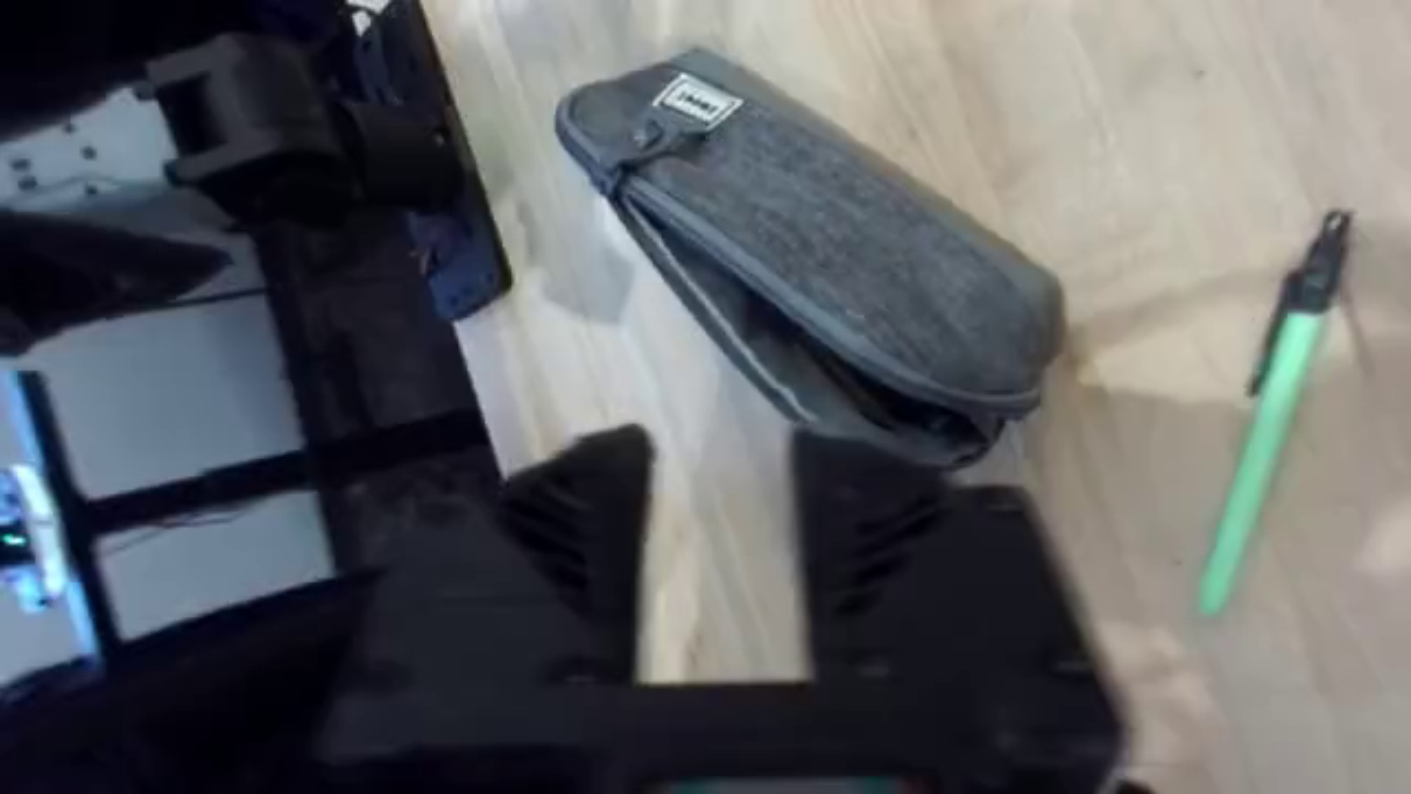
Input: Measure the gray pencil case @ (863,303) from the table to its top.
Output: 99 mm
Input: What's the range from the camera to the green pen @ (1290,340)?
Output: 264 mm
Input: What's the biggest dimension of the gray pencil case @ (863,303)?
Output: 220 mm
